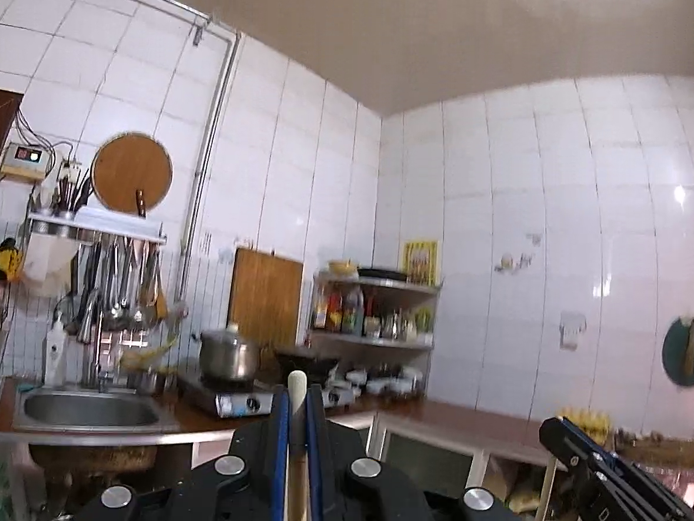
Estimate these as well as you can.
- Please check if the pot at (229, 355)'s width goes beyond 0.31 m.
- No.
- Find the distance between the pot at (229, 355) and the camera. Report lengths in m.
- 1.3 m.
